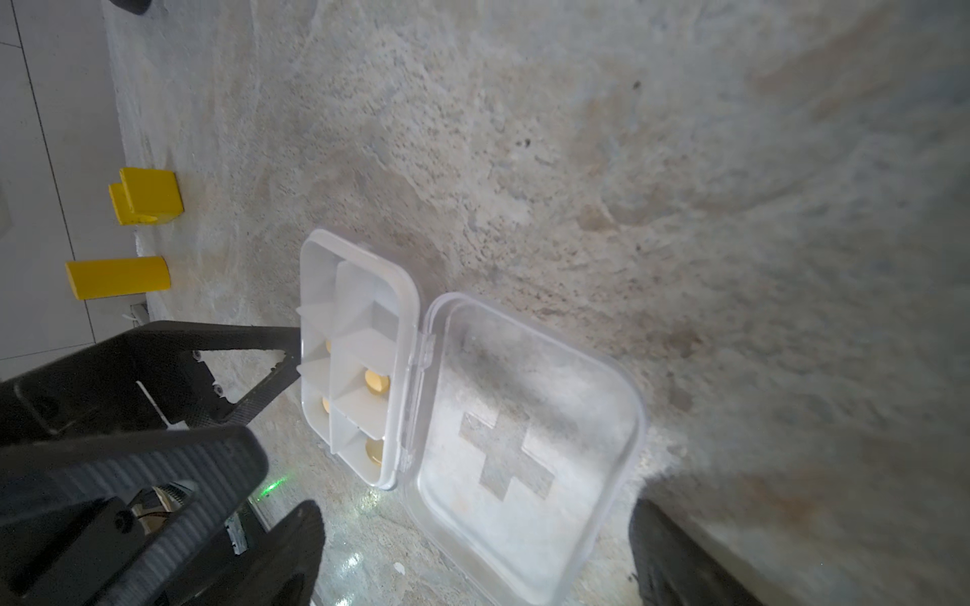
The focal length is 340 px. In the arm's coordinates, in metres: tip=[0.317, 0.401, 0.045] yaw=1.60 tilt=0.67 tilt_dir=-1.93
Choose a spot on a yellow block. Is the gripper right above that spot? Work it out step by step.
Yellow block: pixel (147, 197)
Where the gripper would land: (522, 460)
Error right in the image ≈ -0.301 m
Error up in the image ≈ 0.097 m
Image right, in the arm's axes = (cos(yaw), sin(yaw)) = (cos(1.60), sin(1.60)) = (-0.029, 1.000)
Image up, in the arm's axes = (-sin(yaw), cos(yaw)) = (-1.000, -0.029)
Move = error right × image right + error up × image up = -0.301 × (-0.029, 1.000) + 0.097 × (-1.000, -0.029) = (-0.088, -0.304) m
New position = tip + move = (0.317, 0.401) + (-0.088, -0.304) = (0.229, 0.097) m
Length of the move = √((-0.088)² + (-0.304)²) = 0.316 m
Lined up (within 0.02 m)? 0.316 ≥ 0.02, so no
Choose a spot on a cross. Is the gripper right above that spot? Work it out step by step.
Cross: pixel (507, 457)
Where the gripper would land: (522, 460)
Error right in the image ≈ -0.006 m
Error up in the image ≈ -0.001 m
Image right, in the arm's axes = (cos(yaw), sin(yaw)) = (cos(1.60), sin(1.60)) = (-0.029, 1.000)
Image up, in the arm's axes = (-sin(yaw), cos(yaw)) = (-1.000, -0.029)
Move = error right × image right + error up × image up = -0.006 × (-0.029, 1.000) + (-0.001) × (-1.000, -0.029) = (0.001, -0.006) m
New position = tip + move = (0.317, 0.401) + (0.001, -0.006) = (0.318, 0.395) m
Length of the move = √(0.001² + (-0.006)²) = 0.006 m
Lined up (within 0.02 m)? 0.006 < 0.02, so yes
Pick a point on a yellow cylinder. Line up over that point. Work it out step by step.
Yellow cylinder: pixel (118, 277)
Where the gripper would land: (522, 460)
Error right in the image ≈ -0.380 m
Error up in the image ≈ 0.038 m
Image right, in the arm's axes = (cos(yaw), sin(yaw)) = (cos(1.60), sin(1.60)) = (-0.029, 1.000)
Image up, in the arm's axes = (-sin(yaw), cos(yaw)) = (-1.000, -0.029)
Move = error right × image right + error up × image up = -0.380 × (-0.029, 1.000) + 0.038 × (-1.000, -0.029) = (-0.027, -0.381) m
New position = tip + move = (0.317, 0.401) + (-0.027, -0.381) = (0.290, 0.020) m
Length of the move = √((-0.027)² + (-0.381)²) = 0.382 m
Already lined up (within 0.02 m)? 0.382 ≥ 0.02, so no
